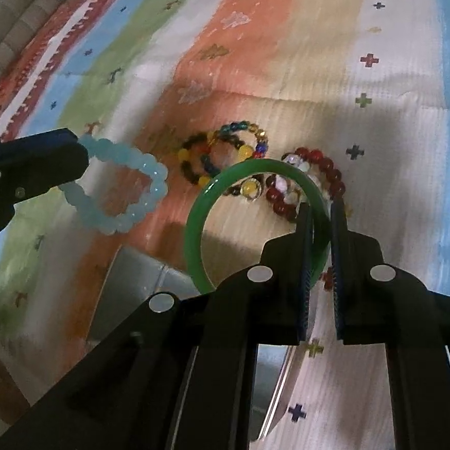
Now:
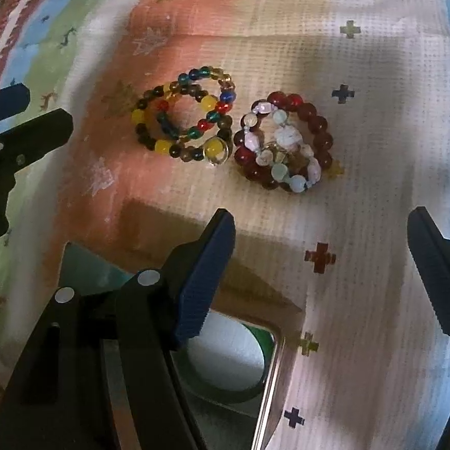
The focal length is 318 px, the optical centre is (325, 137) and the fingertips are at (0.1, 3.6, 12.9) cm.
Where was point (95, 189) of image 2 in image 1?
[139, 211]
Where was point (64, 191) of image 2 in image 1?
[107, 209]
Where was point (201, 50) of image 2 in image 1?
[239, 106]
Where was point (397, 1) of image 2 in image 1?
[403, 77]
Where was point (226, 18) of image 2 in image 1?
[260, 81]
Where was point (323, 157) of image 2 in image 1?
[336, 201]
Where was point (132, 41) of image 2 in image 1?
[177, 90]
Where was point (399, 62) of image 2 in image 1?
[401, 129]
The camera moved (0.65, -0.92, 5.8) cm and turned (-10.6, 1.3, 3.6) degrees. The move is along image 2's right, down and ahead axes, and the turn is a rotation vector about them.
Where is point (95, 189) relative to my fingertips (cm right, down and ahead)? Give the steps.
Match in image 1: (139, 211)
Lens distortion: too large to triangulate
Depth by eye ~ 20.3 cm
Right of the camera ~ -18.5 cm
Down from the camera ~ 4.2 cm
From the fingertips = (right, down, depth) - fingertips = (-18.5, 4.2, 20.3) - (0.1, 3.6, 12.9) = (-18.6, 0.6, 7.4) cm
Would closing now pinch that exact spot? no
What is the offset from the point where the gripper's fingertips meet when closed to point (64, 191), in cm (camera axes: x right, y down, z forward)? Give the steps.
Match in image 1: (107, 209)
Lens distortion: too large to triangulate
Depth by eye ~ 20.3 cm
Right of the camera ~ -22.8 cm
Down from the camera ~ 4.7 cm
From the fingertips = (right, down, depth) - fingertips = (-22.8, 4.7, 20.3) - (0.1, 3.6, 12.9) = (-22.9, 1.1, 7.4) cm
Would closing now pinch that exact spot? no
